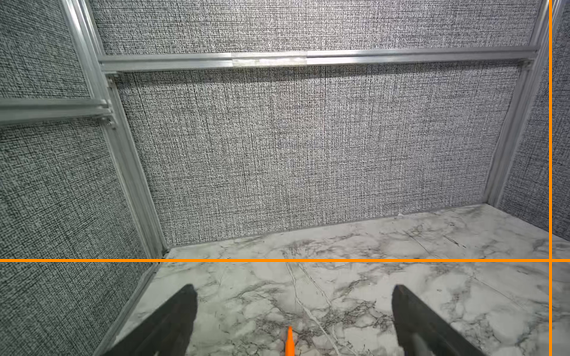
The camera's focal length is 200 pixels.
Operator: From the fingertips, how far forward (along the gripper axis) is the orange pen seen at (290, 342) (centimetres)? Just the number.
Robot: 12.6
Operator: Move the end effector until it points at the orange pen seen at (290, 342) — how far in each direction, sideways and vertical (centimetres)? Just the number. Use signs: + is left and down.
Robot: +0.3, +29.7
